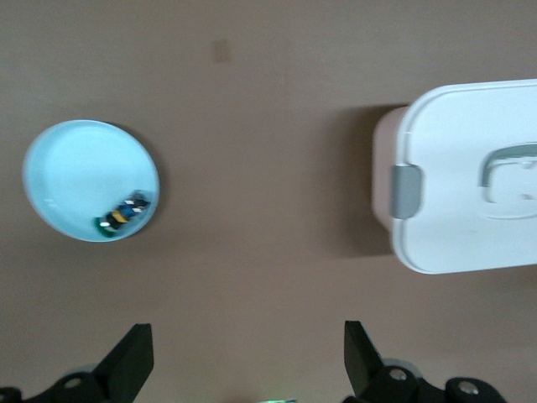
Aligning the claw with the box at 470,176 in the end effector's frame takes 9.9in right and 3.0in up.
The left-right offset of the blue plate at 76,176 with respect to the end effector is 11.3in left.
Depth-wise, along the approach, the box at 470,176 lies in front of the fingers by 9.3in.
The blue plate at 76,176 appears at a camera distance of 19.3in.
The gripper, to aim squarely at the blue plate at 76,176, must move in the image up.
